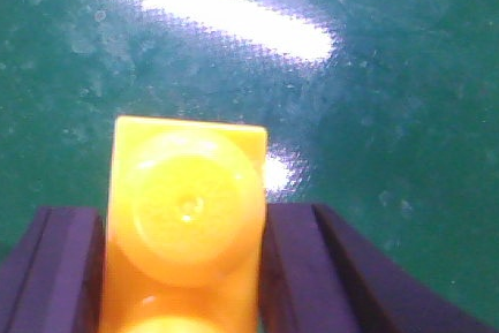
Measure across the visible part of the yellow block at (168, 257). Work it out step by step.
Real size: about 2.9 cm
Edge pixels: (106, 253), (258, 263)
Size in pixels = sqrt((258 - 106)^2 + (263 - 253)^2) = 152 px
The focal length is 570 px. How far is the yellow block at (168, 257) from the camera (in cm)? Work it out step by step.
Distance from the camera = focal length * real size / size in pixels = 570 * 2.9 / 152 = 10.9 cm
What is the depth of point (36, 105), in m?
0.33
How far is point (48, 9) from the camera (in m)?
0.36
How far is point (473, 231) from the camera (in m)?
0.33
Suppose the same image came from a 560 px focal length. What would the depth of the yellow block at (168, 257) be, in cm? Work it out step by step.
Distance from the camera = focal length * real size / size in pixels = 560 * 2.9 / 152 = 10.7 cm
